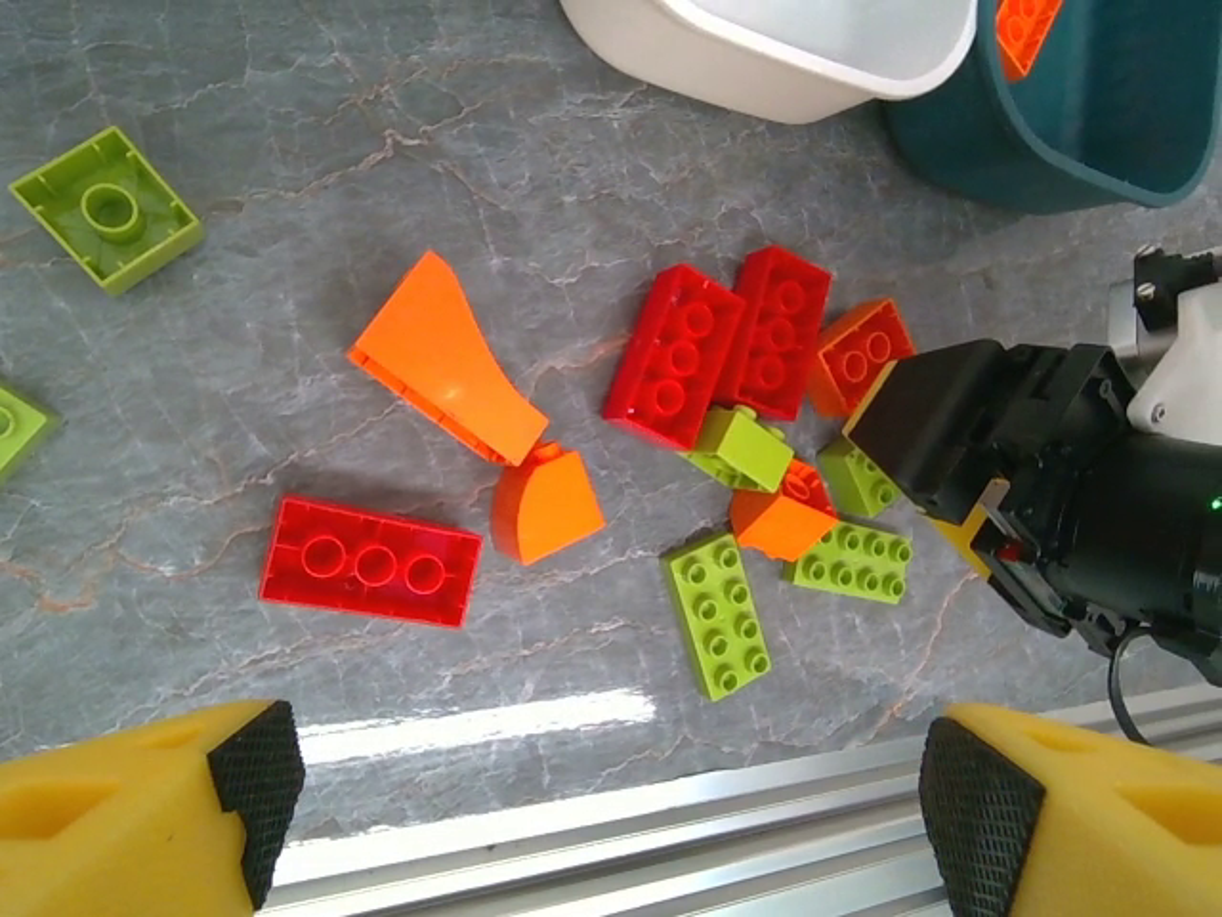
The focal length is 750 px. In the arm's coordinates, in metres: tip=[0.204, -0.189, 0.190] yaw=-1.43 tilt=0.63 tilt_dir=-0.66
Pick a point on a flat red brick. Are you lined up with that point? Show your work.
Flat red brick: pixel (367, 562)
Going straight down, the gripper lands at: (379, 560)
Gap right in the picture ≈ -0.004 m
Gap up in the picture ≈ 0.000 m
Picture right, in the arm's axes = (cos(yaw), sin(yaw)) = (cos(-1.43), sin(-1.43)) = (0.140, -0.990)
Picture up, in the arm's axes = (-sin(yaw), cos(yaw)) = (0.990, 0.140)
Move = gap right · picture right + gap up · picture up = -0.004 · (0.140, -0.990) + 0.000 · (0.990, 0.140) = (-0.001, 0.004) m
New position = tip + move = (0.204, -0.189) + (-0.001, 0.004) = (0.203, -0.185) m
Distance to move = √((-0.001)² + 0.004²) = 0.004 m
Lined up (within 0.02 m)? 0.004 < 0.02, so yes
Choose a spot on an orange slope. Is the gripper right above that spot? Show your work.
Orange slope: pixel (443, 365)
Going straight down, the gripper lands at: (379, 560)
Gap right in the picture ≈ 0.019 m
Gap up in the picture ≈ 0.061 m
Picture right, in the arm's axes = (cos(yaw), sin(yaw)) = (cos(-1.43), sin(-1.43)) = (0.140, -0.990)
Picture up, in the arm's axes = (-sin(yaw), cos(yaw)) = (0.990, 0.140)
Move = gap right · picture right + gap up · picture up = 0.019 · (0.140, -0.990) + 0.061 · (0.990, 0.140) = (0.063, -0.010) m
New position = tip + move = (0.204, -0.189) + (0.063, -0.010) = (0.267, -0.199) m
Distance to move = √(0.063² + (-0.010)²) = 0.064 m
Lined up (within 0.02 m)? 0.064 ≥ 0.02, so no
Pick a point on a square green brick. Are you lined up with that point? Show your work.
Square green brick: pixel (107, 209)
Going straight down, the gripper lands at: (379, 560)
Gap right in the picture ≈ -0.071 m
Gap up in the picture ≈ 0.103 m
Picture right, in the arm's axes = (cos(yaw), sin(yaw)) = (cos(-1.43), sin(-1.43)) = (0.140, -0.990)
Picture up, in the arm's axes = (-sin(yaw), cos(yaw)) = (0.990, 0.140)
Move = gap right · picture right + gap up · picture up = -0.071 · (0.140, -0.990) + 0.103 · (0.990, 0.140) = (0.092, 0.085) m
New position = tip + move = (0.204, -0.189) + (0.092, 0.085) = (0.296, -0.104) m
Distance to move = √(0.092² + 0.085²) = 0.125 m
Lined up (within 0.02 m)? 0.125 ≥ 0.02, so no
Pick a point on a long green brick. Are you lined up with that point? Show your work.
Long green brick: pixel (720, 612)
Going straight down, the gripper lands at: (379, 560)
Gap right in the picture ≈ 0.136 m
Gap up in the picture ≈ -0.034 m
Picture right, in the arm's axes = (cos(yaw), sin(yaw)) = (cos(-1.43), sin(-1.43)) = (0.140, -0.990)
Picture up, in the arm's axes = (-sin(yaw), cos(yaw)) = (0.990, 0.140)
Move = gap right · picture right + gap up · picture up = 0.136 · (0.140, -0.990) + (-0.034) · (0.990, 0.140) = (-0.015, -0.139) m
New position = tip + move = (0.204, -0.189) + (-0.015, -0.139) = (0.189, -0.328) m
Distance to move = √((-0.015)² + (-0.139)²) = 0.140 m
Lined up (within 0.02 m)? 0.140 ≥ 0.02, so no
